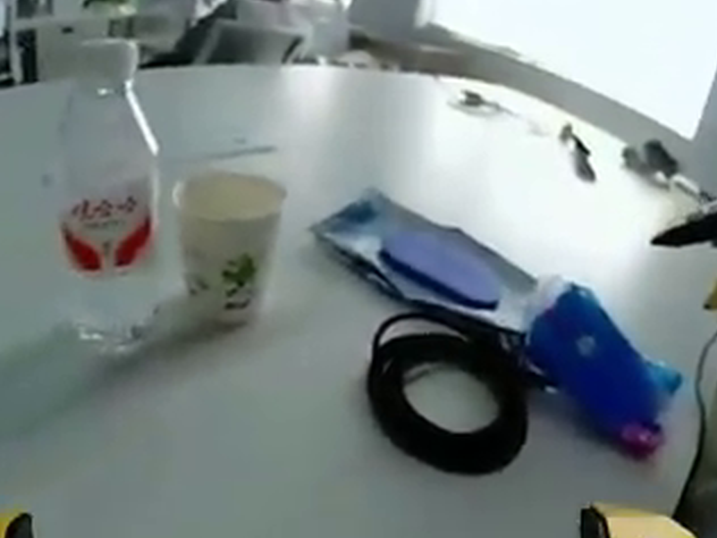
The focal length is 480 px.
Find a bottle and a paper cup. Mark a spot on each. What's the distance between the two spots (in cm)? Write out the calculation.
Bottle: at (105, 139), depth ≈ 20.3 cm
Paper cup: at (228, 253), depth ≈ 27.7 cm
Offset across the image ≈ 6.8 cm
Depth offset = 27.7 - 20.3 = 7.4 cm
Straight-line distance = √(offset across the image² + depth offset²) = √(6.8² + 7.4²) = 10.0 cm
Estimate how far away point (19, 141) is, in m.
0.555
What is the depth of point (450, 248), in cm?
42.4
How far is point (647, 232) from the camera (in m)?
0.633
